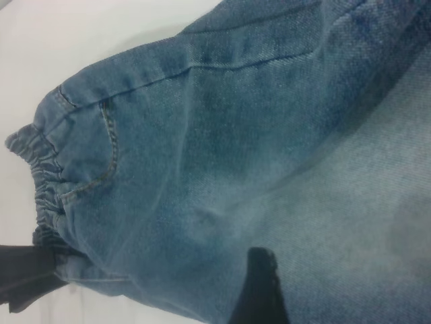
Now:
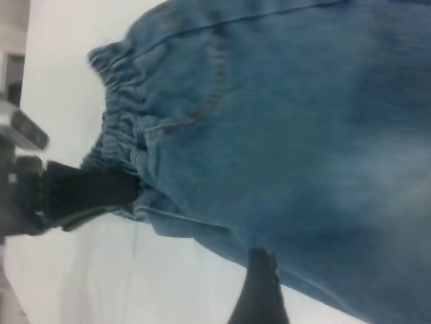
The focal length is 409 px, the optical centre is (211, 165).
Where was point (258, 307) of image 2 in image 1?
on the gripper
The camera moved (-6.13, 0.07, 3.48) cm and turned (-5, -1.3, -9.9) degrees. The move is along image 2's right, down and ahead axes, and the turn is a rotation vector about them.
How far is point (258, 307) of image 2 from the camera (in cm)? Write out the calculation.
In image 1: it moves with the camera, so can't triangulate
Estimated depth ≈ 8.9 cm
